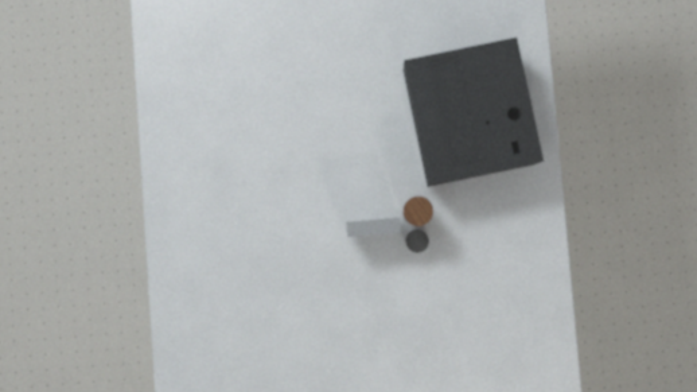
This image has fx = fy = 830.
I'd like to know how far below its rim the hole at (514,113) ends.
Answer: Approximately 2 centimeters
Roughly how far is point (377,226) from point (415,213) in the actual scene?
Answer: Approximately 5 centimeters
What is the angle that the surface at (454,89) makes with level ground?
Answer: Approximately 0 degrees
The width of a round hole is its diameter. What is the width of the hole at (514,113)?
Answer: Approximately 2 centimeters
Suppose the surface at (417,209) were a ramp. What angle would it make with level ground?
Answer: Approximately 0 degrees
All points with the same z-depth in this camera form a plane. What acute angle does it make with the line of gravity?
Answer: Approximately 87 degrees
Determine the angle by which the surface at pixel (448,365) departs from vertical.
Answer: Approximately 90 degrees
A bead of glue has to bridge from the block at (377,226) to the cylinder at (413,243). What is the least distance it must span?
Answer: Approximately 1 centimeter
